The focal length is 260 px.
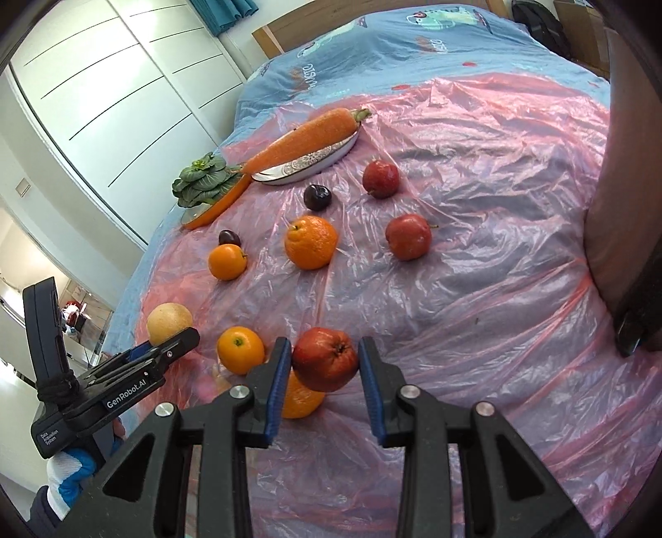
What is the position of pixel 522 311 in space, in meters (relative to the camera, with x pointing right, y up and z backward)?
(0.112, -0.019, -0.110)

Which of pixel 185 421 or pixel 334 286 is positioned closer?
pixel 185 421

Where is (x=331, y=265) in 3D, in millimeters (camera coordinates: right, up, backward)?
(6, 9, -199)

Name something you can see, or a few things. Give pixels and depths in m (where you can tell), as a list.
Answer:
- orange [299,397]: 0.132 m
- brown cushion [612,198]
- plum [317,196]: 0.245 m
- red apple [325,358]: 0.103 m

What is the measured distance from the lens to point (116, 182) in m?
0.702

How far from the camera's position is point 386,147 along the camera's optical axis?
0.254 meters

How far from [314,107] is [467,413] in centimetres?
56.4

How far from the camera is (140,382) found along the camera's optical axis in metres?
0.119

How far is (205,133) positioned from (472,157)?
4.434 ft

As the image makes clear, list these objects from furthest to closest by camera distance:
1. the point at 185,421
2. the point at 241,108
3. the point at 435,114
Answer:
the point at 241,108 → the point at 435,114 → the point at 185,421

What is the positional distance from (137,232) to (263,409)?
3.449 ft

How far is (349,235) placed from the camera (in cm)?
20.8

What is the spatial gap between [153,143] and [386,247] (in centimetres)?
118.4

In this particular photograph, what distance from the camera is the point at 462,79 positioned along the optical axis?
11.28 inches

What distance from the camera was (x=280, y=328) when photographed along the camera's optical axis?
18.7cm

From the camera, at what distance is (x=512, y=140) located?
6.44 inches

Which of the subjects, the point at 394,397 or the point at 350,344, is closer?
the point at 394,397

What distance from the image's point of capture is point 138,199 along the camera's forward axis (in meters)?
0.802
